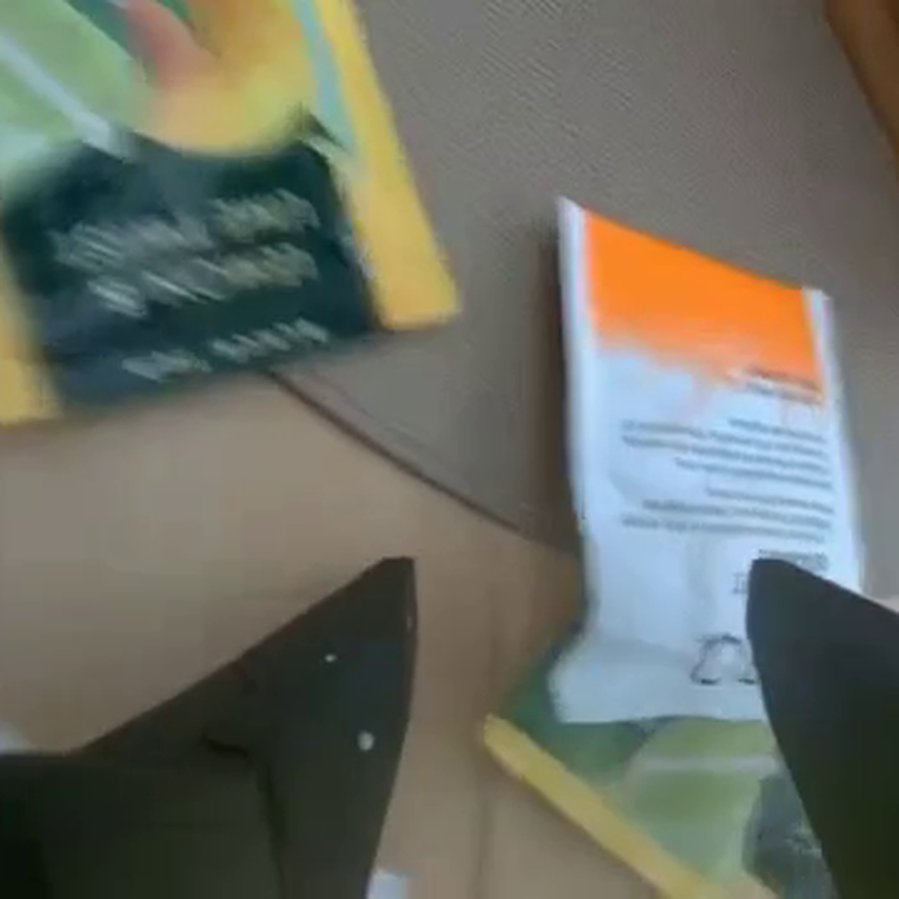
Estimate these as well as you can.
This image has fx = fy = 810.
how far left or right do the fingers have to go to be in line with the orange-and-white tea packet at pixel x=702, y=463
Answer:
About 0.8 inches to the right.
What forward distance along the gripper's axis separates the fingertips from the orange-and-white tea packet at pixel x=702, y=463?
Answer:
1.1 inches more.
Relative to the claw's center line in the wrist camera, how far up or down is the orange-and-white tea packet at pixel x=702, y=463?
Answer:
0.3 inches up.
